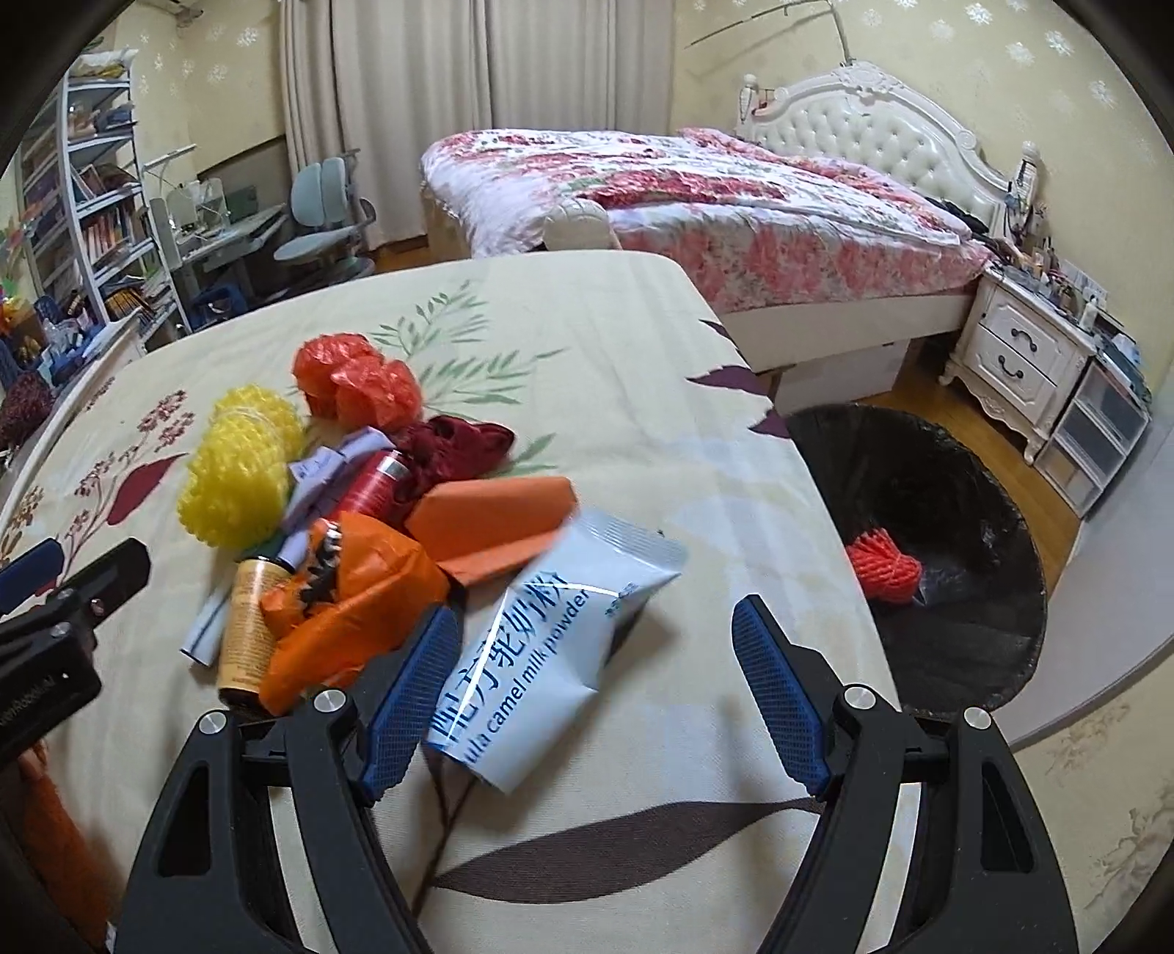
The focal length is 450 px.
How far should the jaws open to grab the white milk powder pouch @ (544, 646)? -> 3.2 cm
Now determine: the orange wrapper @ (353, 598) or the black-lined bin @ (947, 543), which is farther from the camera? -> the black-lined bin
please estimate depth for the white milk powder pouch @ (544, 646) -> 11.0 cm
